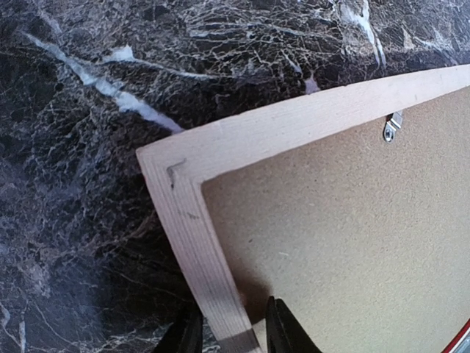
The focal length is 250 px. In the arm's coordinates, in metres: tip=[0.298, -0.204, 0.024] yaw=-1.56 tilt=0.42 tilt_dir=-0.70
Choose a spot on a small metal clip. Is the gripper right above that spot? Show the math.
Small metal clip: at (392, 125)
Spot straight below the gripper: (234, 311)
Gap right in the picture ~ 0.083 m
Gap up in the picture ~ 0.077 m
Picture right, in the arm's axes = (cos(yaw), sin(yaw)) = (cos(-1.56), sin(-1.56)) = (0.011, -1.000)
Picture up, in the arm's axes = (-sin(yaw), cos(yaw)) = (1.000, 0.011)
Move = gap right * picture right + gap up * picture up = 0.083 * (0.011, -1.000) + 0.077 * (1.000, 0.011) = (0.078, -0.082) m
Target = tip + move = (0.298, -0.204) + (0.078, -0.082) = (0.376, -0.286) m
Length of the move = sqrt(0.078**2 + (-0.082)**2) = 0.113 m
Lined up (within 0.02 m)? 0.113 >= 0.02, so no
